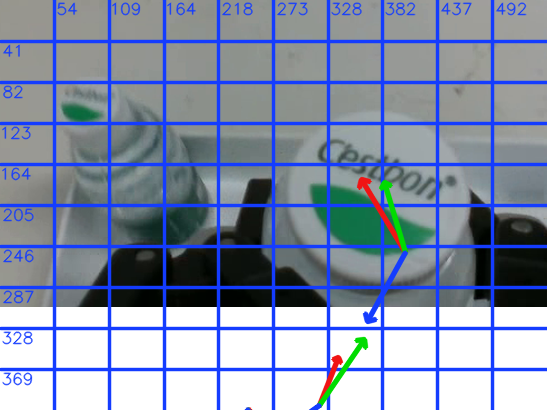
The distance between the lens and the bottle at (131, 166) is 33.6 cm.
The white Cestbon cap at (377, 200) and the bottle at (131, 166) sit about 20.9 cm from each other.
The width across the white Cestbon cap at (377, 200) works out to 4.0 cm.
